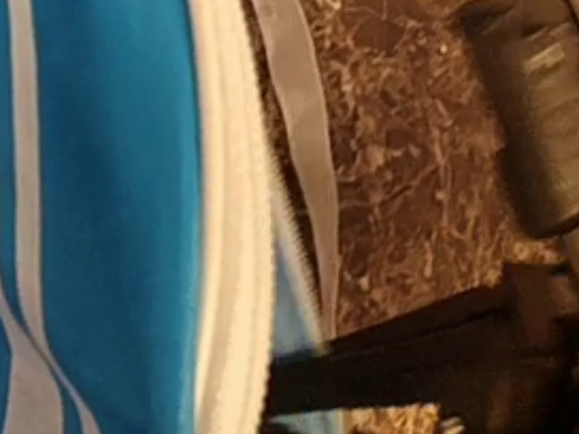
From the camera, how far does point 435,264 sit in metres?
0.307

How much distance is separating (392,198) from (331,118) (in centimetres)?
4.3

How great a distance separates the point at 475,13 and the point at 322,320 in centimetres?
15.1

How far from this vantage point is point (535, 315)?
171 mm

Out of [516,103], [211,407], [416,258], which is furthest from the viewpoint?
[416,258]

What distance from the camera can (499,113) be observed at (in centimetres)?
14.4

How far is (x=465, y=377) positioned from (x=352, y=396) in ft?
0.098

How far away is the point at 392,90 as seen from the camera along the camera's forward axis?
31.0 cm

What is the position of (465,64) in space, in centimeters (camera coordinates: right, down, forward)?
(8.7, -7.2, 34.5)

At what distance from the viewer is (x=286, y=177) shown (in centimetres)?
26.8

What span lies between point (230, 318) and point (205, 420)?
0.044 feet

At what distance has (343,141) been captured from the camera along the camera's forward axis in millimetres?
288

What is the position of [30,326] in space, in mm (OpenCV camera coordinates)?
(-62, 28, 170)

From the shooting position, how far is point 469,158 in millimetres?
333

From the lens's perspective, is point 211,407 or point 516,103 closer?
point 211,407

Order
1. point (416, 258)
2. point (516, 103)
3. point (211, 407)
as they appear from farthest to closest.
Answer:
1. point (416, 258)
2. point (516, 103)
3. point (211, 407)

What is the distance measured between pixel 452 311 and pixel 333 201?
103mm

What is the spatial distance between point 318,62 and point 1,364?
17.4 cm

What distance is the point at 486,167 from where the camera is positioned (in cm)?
34.0

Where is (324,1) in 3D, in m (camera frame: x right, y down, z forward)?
(0.016, -0.090, 0.297)

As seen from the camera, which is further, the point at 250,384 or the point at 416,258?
the point at 416,258

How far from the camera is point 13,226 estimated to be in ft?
0.551

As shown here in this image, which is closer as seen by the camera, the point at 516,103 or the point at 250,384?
the point at 250,384
